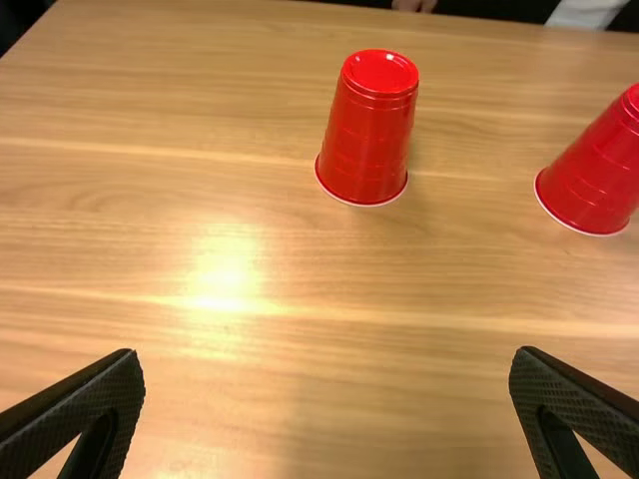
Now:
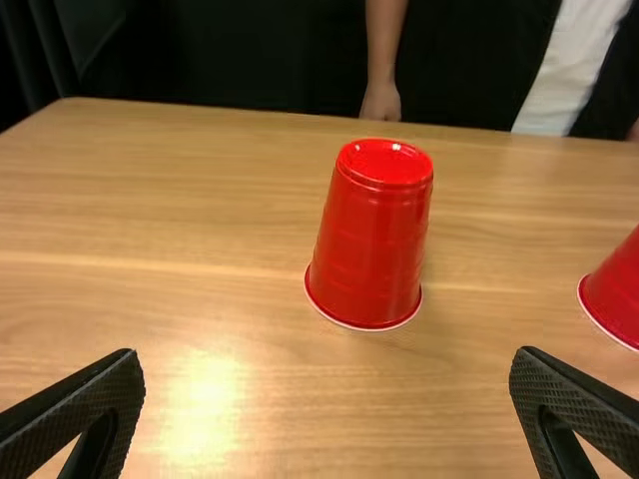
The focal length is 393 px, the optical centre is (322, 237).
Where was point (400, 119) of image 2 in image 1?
[410, 7]
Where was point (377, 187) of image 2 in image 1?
[372, 95]
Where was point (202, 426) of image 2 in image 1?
[244, 267]
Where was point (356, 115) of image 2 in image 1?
[366, 2]
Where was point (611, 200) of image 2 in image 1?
[594, 98]
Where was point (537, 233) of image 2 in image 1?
[516, 129]
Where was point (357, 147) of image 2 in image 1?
[358, 58]
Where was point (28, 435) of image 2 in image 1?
on the gripper
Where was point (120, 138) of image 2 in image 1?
[141, 31]
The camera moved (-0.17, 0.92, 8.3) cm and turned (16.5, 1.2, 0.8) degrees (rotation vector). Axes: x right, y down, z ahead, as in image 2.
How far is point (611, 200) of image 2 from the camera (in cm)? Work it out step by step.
Same point in image 1: (594, 98)
Lens distortion: small
With the camera's turn undone = (594, 98) rotated by (-16.5, -1.2, -0.8) degrees = (566, 214)
Parallax in x = 566 - 611 = -45 px
Pixels from centre = 566 - 322 = 244 px
Depth = (focal length · move right - pixels from centre · move ahead) / parallax = (393 · (-0.17) - 244 · 8.3) / (-45) = (-66.81 - 2025.2) / (-45) = -2092.01 / (-45) = 46.5 cm
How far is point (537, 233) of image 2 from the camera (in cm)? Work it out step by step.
Same point in image 1: (516, 129)
Lens distortion: small
With the camera's turn undone = (516, 129) rotated by (-16.5, -1.2, -0.8) degrees = (498, 243)
Parallax in x = 498 - 537 = -39 px
Pixels from centre = 498 - 322 = 176 px
Depth = (focal length · move right - pixels from centre · move ahead) / parallax = (393 · (-0.17) - 176 · 8.3) / (-39) = (-66.81 - 1460.8) / (-39) = -1527.61 / (-39) = 39.2 cm
